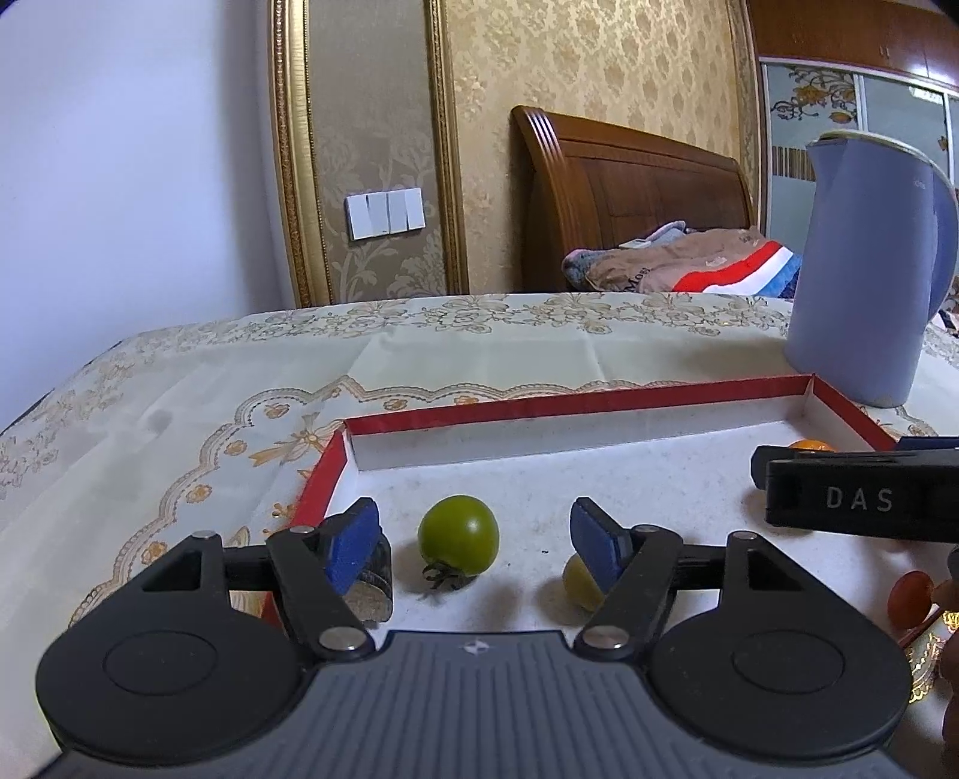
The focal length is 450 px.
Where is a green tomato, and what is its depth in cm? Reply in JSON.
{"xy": [458, 536], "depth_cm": 17.0}
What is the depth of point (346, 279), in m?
0.85
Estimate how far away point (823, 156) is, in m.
0.25
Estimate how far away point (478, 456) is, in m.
0.25
